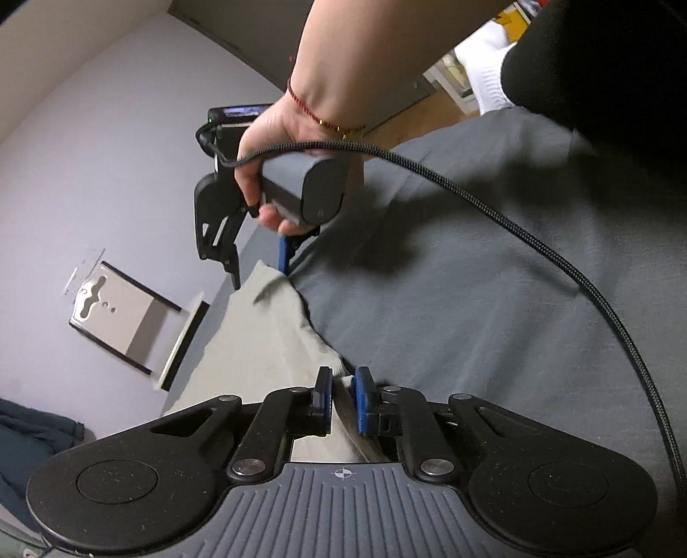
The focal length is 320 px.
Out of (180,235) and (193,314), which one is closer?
(193,314)

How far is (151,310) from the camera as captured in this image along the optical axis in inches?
55.86

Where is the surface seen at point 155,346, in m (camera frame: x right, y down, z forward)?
(-0.952, 0.247, 1.414)

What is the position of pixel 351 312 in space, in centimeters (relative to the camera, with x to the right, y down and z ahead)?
(0.5, 1.1, 23.0)

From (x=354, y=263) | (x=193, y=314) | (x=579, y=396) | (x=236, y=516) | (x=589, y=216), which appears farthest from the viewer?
(x=193, y=314)

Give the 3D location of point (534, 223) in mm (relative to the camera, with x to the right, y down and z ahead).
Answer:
(101, -39, 146)

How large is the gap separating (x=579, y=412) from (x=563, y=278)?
6.0 cm

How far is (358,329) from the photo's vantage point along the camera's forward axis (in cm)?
21.4

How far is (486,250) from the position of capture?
0.536 ft

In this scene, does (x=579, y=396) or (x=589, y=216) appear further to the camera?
(x=589, y=216)

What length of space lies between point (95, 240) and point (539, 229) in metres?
1.820

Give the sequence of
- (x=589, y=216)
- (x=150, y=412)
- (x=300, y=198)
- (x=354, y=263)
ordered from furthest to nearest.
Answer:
(x=150, y=412), (x=354, y=263), (x=300, y=198), (x=589, y=216)

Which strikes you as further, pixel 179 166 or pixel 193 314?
pixel 179 166

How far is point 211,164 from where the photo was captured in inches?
67.92

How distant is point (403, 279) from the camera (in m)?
0.205

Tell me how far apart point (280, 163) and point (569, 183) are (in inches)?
7.58

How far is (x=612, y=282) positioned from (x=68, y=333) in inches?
71.81

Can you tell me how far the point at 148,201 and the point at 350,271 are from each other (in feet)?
5.605

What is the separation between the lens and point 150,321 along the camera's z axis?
55.72 inches

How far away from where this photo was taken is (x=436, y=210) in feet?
0.712

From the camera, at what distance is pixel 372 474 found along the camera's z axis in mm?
60

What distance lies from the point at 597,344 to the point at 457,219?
0.408 ft

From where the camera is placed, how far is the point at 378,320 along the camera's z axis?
20.4 centimetres
